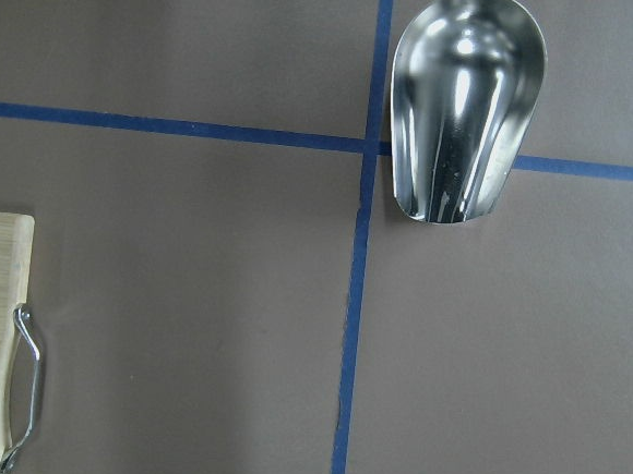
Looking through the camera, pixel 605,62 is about 360 millimeters away.
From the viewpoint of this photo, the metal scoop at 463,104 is 330 millimeters away.
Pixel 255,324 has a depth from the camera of 352 millimeters.
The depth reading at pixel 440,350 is 357 millimeters.
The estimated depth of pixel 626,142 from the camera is 361 millimeters.
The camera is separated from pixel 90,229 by 347 millimeters.
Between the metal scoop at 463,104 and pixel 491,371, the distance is 186 millimeters.
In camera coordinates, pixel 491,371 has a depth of 358 millimeters.
